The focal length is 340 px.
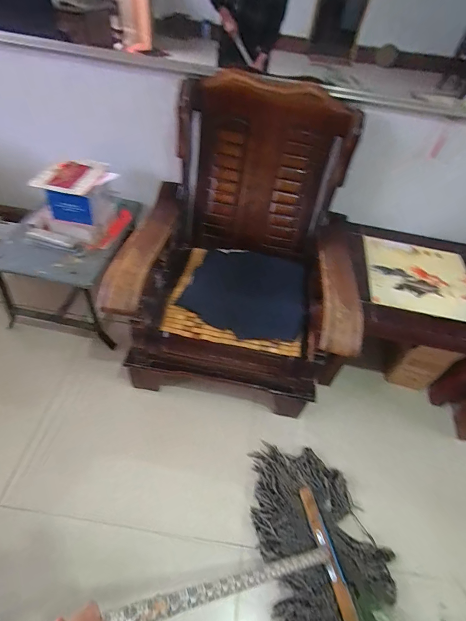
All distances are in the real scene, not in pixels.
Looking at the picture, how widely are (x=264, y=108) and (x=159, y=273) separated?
2.364ft

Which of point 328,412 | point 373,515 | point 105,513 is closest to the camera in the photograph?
point 105,513

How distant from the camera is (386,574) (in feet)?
3.492

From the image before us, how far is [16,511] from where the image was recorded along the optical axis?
110.0cm

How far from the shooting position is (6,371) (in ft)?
4.843

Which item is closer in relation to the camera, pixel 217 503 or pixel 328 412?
pixel 217 503

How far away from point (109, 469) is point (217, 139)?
129.4 cm

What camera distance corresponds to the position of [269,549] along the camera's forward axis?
1.083 m

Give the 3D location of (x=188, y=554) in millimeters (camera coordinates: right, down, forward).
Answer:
(-139, 761, 1049)

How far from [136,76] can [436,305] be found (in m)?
1.458

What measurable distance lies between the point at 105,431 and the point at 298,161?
1.302 metres

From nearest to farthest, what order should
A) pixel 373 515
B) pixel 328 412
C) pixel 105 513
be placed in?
pixel 105 513
pixel 373 515
pixel 328 412

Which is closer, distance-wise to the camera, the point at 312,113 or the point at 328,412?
the point at 312,113

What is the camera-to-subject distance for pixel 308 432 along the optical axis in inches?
53.58

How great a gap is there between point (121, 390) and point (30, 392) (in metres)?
0.380

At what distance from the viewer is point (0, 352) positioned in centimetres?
152.0

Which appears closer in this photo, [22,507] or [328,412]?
[22,507]

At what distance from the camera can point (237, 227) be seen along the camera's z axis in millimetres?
1455

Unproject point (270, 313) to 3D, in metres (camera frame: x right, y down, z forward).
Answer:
(0.148, 0.013, 1.307)

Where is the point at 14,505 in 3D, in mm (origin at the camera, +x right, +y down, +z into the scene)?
(-726, 645, 1115)

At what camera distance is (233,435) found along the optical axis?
1327 millimetres

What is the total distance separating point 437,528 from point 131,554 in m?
1.084

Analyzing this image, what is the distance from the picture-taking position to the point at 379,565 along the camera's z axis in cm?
108.4
